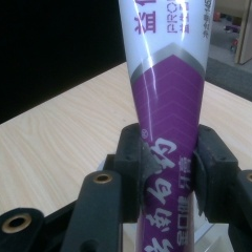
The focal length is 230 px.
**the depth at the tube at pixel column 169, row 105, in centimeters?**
8.0

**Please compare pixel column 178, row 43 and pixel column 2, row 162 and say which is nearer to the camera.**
pixel column 178, row 43

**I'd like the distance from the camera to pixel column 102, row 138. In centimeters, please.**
42.2

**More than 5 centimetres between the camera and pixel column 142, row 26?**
yes

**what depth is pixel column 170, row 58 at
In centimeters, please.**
7.7

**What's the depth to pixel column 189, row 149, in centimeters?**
8.3

